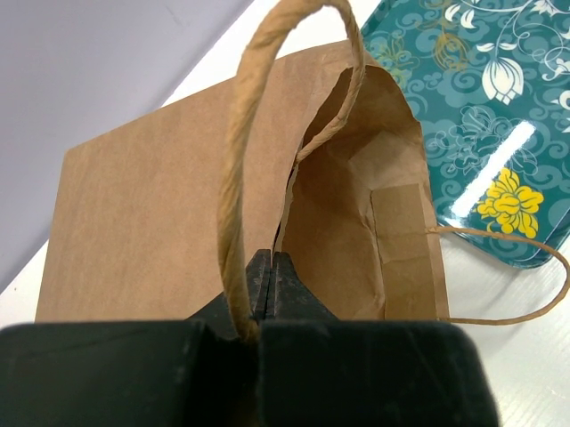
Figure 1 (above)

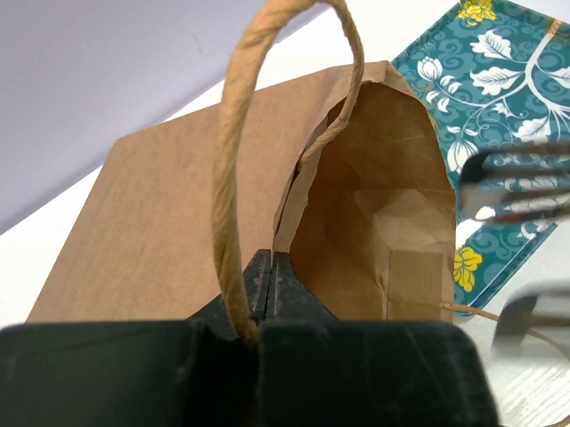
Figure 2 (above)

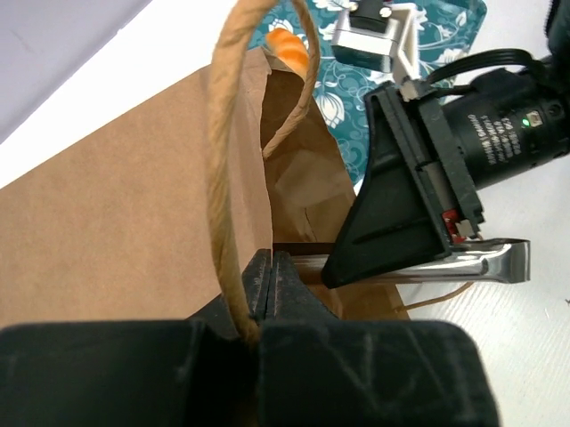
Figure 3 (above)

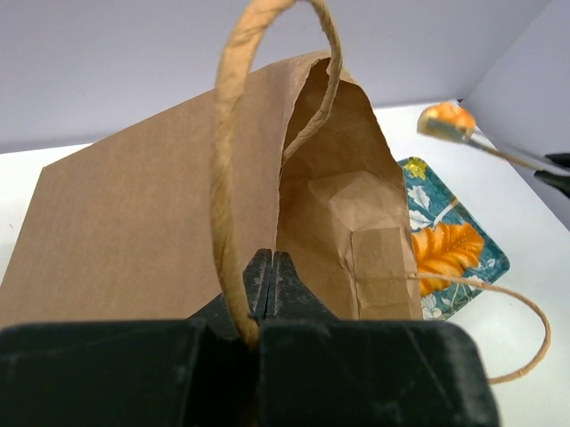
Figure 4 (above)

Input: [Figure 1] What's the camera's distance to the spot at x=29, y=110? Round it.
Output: It's about 37 centimeters away.
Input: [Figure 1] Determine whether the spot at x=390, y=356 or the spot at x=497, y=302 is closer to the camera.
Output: Should be the spot at x=390, y=356.
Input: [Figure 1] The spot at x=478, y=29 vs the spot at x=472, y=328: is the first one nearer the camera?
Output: no
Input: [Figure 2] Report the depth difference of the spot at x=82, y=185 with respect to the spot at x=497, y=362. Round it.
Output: Depth difference is 18 centimeters.
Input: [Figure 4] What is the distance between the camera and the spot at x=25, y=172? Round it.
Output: Estimated at 45 centimeters.
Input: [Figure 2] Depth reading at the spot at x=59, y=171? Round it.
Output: The spot at x=59, y=171 sits about 48 centimeters away.
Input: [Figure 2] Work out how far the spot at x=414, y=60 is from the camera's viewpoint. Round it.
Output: That's 46 centimeters.
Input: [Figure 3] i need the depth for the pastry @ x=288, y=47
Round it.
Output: 39 centimeters from the camera.
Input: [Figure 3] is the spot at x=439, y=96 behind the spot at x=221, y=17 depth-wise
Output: no
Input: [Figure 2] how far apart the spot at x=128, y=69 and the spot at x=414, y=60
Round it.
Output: ~37 centimeters
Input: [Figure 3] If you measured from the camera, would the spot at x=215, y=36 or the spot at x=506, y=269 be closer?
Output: It looks like the spot at x=506, y=269 is nearer.
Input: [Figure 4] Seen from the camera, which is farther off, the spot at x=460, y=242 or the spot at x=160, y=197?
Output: I think the spot at x=460, y=242.
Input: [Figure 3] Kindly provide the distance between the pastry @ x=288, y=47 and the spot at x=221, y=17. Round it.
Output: They're about 15 centimeters apart.
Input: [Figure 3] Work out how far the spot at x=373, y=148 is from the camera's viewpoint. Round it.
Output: Depth: 20 centimeters.
